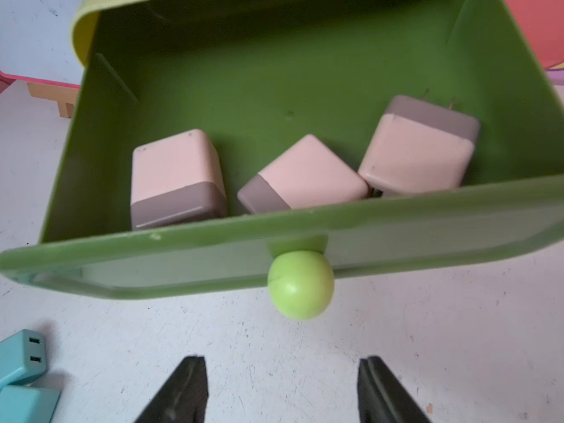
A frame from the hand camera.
The camera sees the round knob at x=301, y=284 at a depth of 91 millimetres.
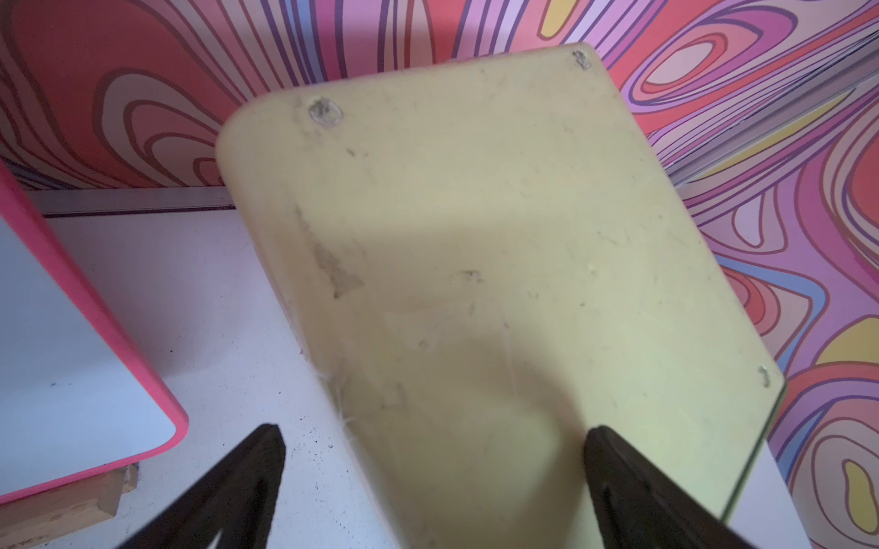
The camera sees the drawer at x=474, y=228 at a depth of 106 millimetres.
